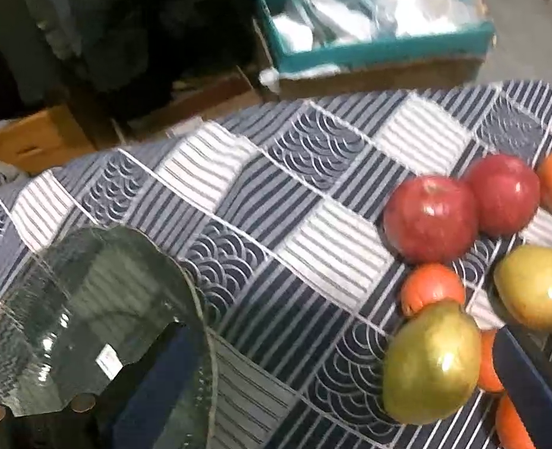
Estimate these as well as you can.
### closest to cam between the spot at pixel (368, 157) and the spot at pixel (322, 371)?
spot at pixel (322, 371)

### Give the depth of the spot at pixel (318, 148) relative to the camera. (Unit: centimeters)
32.5

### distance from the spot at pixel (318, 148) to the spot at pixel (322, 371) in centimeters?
19.2

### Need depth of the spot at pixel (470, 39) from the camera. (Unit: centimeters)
44.8

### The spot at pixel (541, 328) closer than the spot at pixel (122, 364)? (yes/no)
Yes.

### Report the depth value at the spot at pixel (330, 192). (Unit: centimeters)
30.6

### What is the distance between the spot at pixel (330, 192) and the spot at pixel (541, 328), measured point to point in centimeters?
20.2

